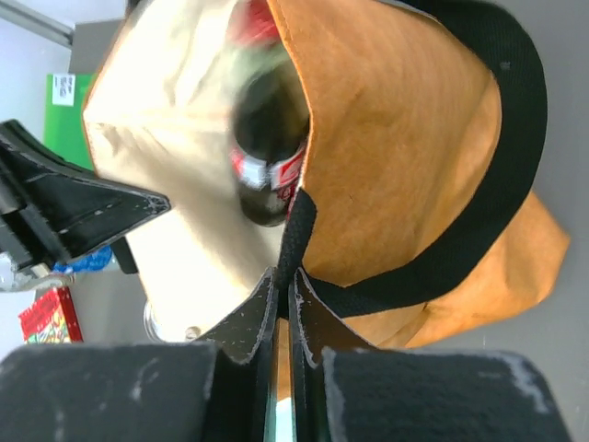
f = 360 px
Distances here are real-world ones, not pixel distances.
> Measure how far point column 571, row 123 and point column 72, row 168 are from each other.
397 mm.
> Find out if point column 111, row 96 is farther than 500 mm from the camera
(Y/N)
N.
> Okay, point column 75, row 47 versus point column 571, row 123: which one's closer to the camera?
Point column 571, row 123.
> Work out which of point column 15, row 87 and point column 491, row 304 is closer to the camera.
Point column 491, row 304.
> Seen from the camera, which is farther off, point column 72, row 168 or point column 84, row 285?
Point column 84, row 285.
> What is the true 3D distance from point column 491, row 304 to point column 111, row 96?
350 mm.
